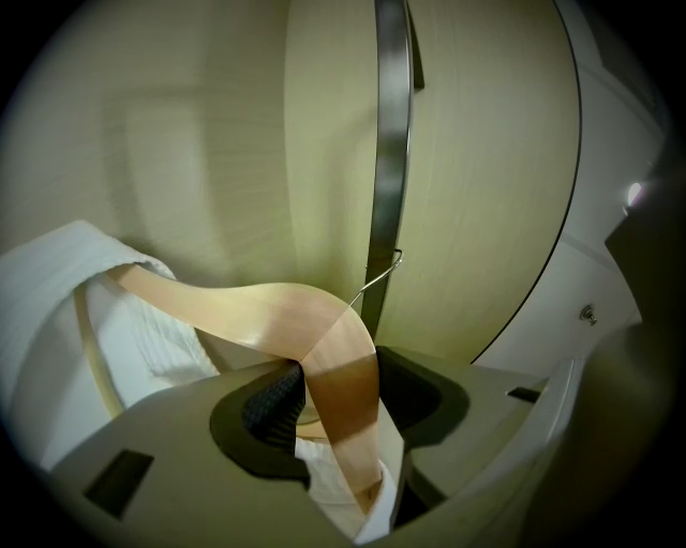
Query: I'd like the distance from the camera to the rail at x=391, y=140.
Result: About 7.0 centimetres from the camera.
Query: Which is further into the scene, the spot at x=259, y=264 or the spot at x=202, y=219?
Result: The spot at x=259, y=264 lies farther out.
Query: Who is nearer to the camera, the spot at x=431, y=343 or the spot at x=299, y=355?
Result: Pretty sure it's the spot at x=299, y=355.
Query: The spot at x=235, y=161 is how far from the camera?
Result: 21.5 centimetres.
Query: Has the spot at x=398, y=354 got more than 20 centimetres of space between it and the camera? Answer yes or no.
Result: no
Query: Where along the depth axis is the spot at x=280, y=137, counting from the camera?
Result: It's about 27.1 centimetres away.
